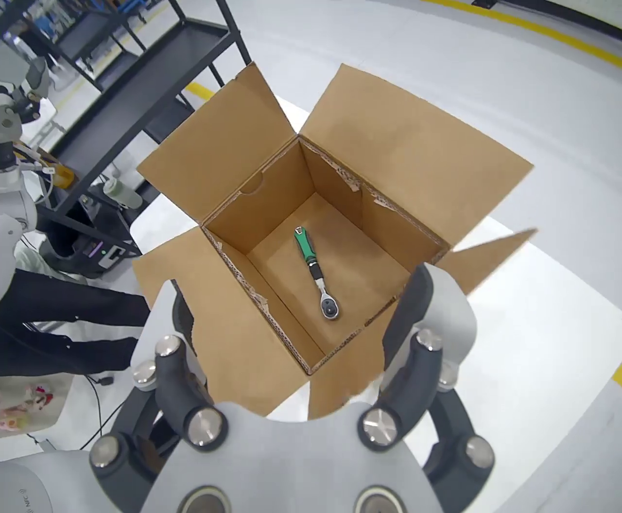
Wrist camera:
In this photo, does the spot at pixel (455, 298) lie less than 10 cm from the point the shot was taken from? Yep
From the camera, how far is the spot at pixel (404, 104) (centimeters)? Approximately 31.7 cm.
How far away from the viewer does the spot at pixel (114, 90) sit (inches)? Roughly 30.2 in from the viewpoint.
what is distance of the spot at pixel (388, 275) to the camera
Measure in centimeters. Depth: 44.4 cm.
